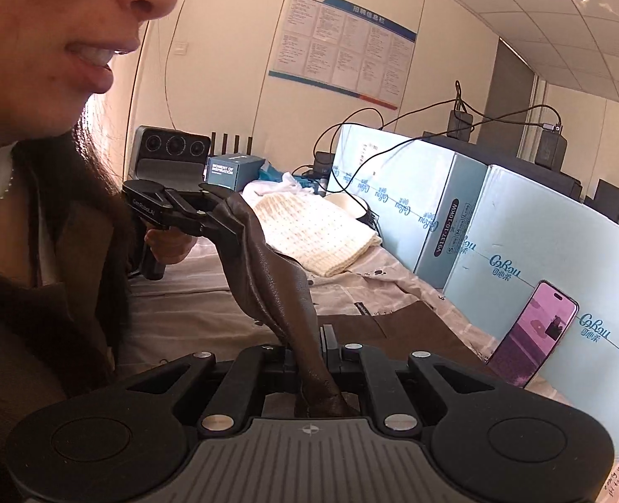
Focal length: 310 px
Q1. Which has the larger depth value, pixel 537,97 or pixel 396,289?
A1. Pixel 537,97

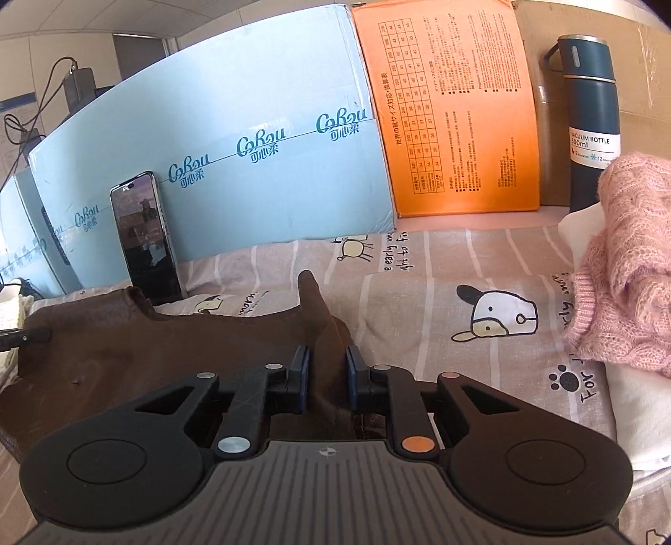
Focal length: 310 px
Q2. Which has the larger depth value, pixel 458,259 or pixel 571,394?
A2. Pixel 458,259

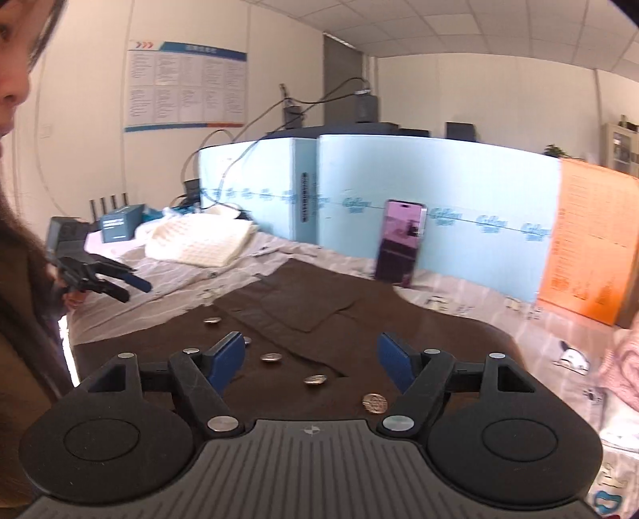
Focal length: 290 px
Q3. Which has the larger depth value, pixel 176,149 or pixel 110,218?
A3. Pixel 176,149

